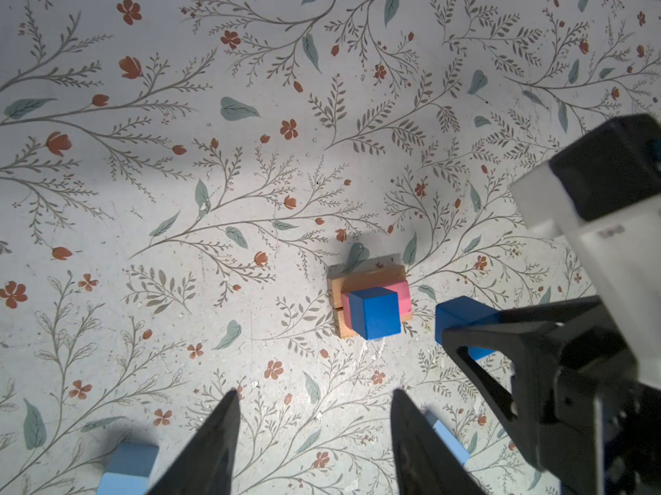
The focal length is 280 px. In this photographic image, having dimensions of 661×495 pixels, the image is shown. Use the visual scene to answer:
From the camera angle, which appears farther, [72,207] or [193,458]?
[72,207]

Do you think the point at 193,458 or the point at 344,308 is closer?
the point at 193,458

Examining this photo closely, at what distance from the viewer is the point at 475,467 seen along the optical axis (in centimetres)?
32.3

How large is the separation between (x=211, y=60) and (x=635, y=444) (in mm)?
324

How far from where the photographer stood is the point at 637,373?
111mm

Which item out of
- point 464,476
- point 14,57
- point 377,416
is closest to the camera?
point 464,476

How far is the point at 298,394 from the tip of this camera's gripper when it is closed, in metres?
0.18

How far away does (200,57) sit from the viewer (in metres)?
0.22

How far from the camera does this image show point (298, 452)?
255mm

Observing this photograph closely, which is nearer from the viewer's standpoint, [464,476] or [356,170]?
[464,476]

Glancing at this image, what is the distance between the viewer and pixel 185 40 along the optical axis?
0.22 m

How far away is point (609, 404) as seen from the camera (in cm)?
10.5

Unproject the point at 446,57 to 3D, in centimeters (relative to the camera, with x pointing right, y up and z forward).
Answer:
(12.0, 18.6, 29.9)

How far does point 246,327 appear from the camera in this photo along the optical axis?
0.24m

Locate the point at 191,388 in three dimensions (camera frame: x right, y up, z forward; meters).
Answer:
(-0.116, -0.110, 0.225)

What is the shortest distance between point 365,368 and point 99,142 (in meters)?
0.29

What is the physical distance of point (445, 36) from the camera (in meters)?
0.30

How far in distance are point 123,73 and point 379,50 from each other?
224 mm

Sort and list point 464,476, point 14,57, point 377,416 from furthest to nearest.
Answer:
point 377,416 > point 14,57 > point 464,476

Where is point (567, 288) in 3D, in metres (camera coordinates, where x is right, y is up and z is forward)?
(0.292, -0.048, 0.364)

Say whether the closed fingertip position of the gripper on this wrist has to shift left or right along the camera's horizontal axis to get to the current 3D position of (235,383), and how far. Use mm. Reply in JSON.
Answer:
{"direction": "left", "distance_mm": 76}

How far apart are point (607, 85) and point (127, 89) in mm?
543

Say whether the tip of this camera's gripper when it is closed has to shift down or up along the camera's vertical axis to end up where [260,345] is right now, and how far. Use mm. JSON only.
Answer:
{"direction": "down", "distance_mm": 30}

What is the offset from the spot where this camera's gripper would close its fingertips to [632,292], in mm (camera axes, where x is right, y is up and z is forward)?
(122, 35, 20)

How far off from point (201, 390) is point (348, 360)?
13.2 cm

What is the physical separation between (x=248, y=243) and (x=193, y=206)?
5.2 cm

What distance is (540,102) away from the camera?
13.50 inches
